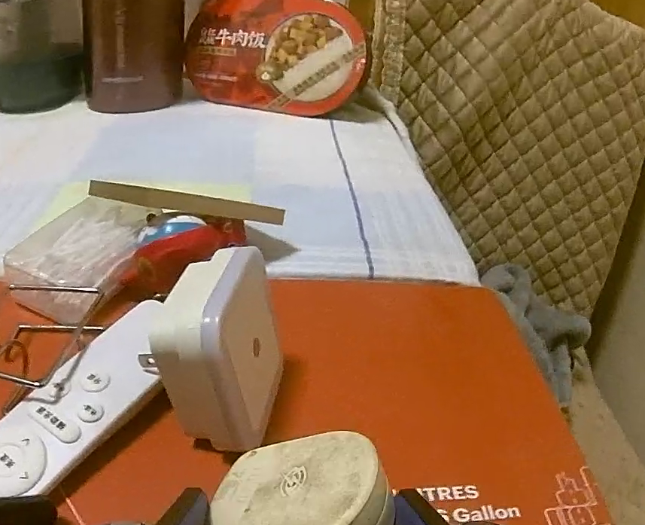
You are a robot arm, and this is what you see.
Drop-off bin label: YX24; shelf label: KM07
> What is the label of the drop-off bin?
YX24
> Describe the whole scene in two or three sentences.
Several small items, including a white control with buttons and a white block-shaped object that looks like a charger, sit on an orange surface with white printing. Behind it is a pale checked cloth holding a clear container of white sticks, a dark bottle and a red food package. A tan quilted cover hangs at the right.
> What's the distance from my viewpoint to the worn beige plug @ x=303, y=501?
Looks like 11.3 centimeters.
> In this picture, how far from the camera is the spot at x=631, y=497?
Approximately 58.8 centimeters.
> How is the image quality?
Fairly clear, slightly soft and grainy
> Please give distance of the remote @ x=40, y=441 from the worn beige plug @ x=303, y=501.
About 12.6 centimeters apart.
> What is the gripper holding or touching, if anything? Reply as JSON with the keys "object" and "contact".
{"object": "worn off-white rounded object with a logo on top", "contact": "appears to be between the dark jaws at the bottom edge"}
